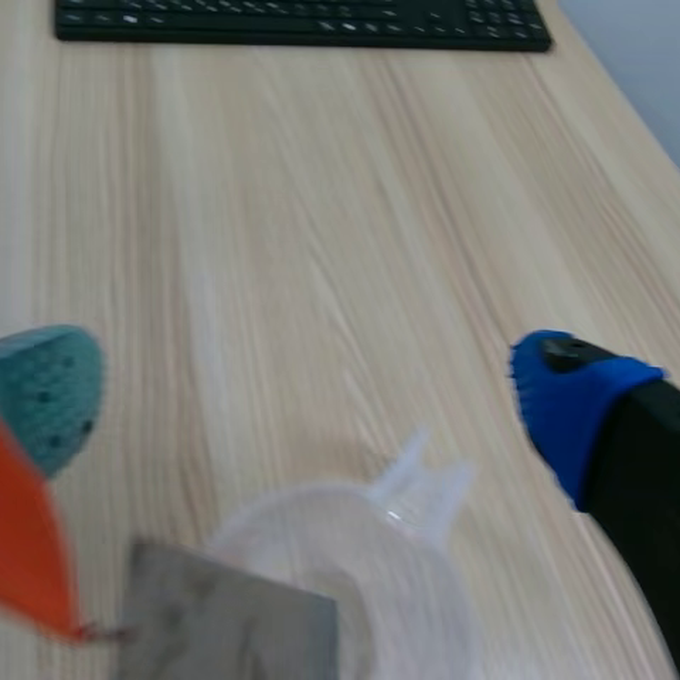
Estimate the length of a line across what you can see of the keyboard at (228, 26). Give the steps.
True size ≈ 40.3 cm
Endpoints: (55, 26), (546, 26)
Apparent size = 546 - 55 = 491 px
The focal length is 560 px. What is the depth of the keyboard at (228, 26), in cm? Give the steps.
Depth = focal length × true size / apparent size = 560 × 40.3 / 491 = 46.0 cm
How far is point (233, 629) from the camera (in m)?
0.233
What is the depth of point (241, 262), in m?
0.329
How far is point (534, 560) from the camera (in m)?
0.269
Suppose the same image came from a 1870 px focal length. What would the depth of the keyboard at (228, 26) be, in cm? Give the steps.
Depth = focal length × true size / apparent size = 1870 × 40.3 / 491 = 153.5 cm
